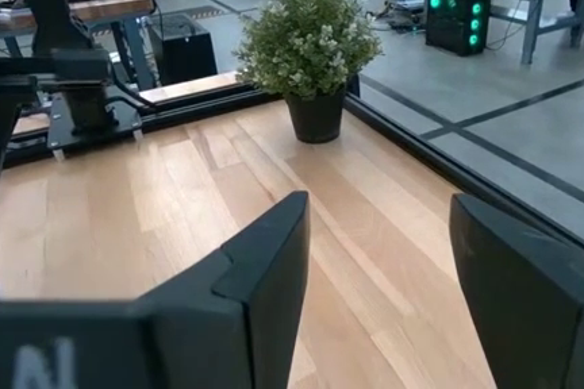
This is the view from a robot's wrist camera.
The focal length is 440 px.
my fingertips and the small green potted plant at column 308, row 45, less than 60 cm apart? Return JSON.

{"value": true}

